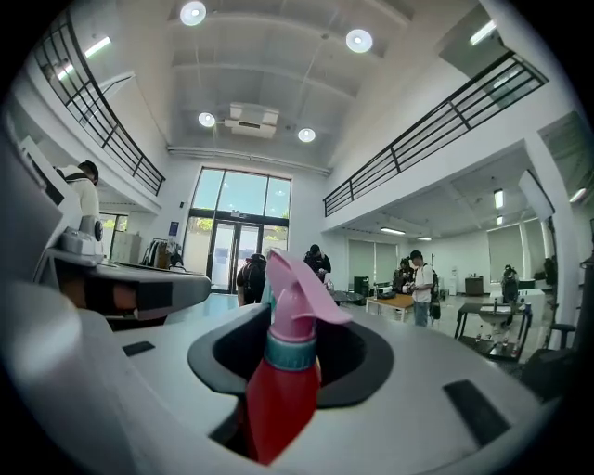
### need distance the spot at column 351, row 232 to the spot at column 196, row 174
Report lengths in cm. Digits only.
577

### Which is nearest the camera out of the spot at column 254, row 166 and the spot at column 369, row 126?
spot at column 369, row 126

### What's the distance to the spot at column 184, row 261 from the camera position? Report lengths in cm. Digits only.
355

